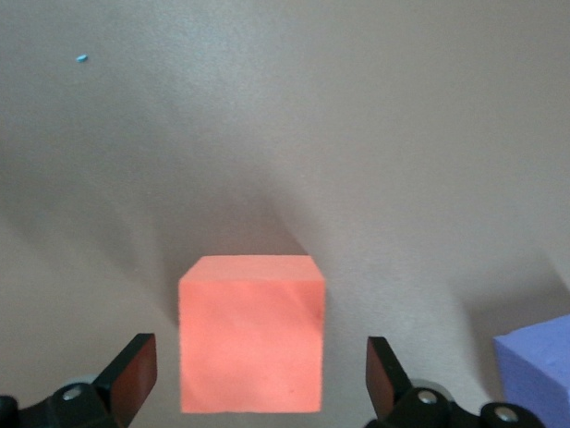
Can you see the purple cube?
Yes.
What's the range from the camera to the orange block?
15.0 centimeters.
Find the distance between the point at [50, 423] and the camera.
9.3 centimeters.
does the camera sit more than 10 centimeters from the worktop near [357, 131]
Yes.
